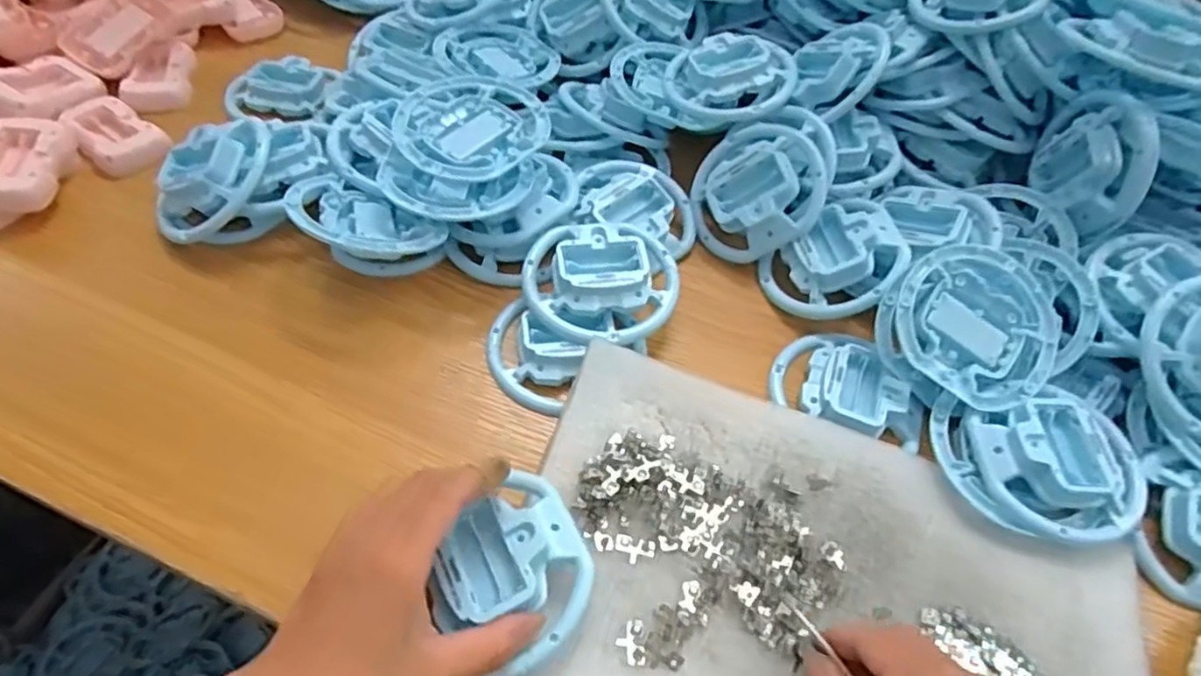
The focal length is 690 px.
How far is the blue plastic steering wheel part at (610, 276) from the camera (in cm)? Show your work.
Edge pixels: (521, 283), (680, 283)
Real size ≈ 10.7 cm
Size in the image = 680 − 521 = 159 px
Depth = focal length × real size / size in the image = 690 × 10.7 / 159 = 46.4 cm
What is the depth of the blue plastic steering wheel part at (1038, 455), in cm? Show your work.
Edge pixels: (938, 466), (1140, 466)
Real size ≈ 12.2 cm
Size in the image = 1140 − 938 = 202 px
Depth = focal length × real size / size in the image = 690 × 12.2 / 202 = 41.7 cm
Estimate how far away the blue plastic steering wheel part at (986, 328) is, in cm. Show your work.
Edge pixels: (891, 324), (1061, 324)
Real size ≈ 11.0 cm
Size in the image = 1061 − 891 = 170 px
Depth = focal length × real size / size in the image = 690 × 11.0 / 170 = 44.6 cm
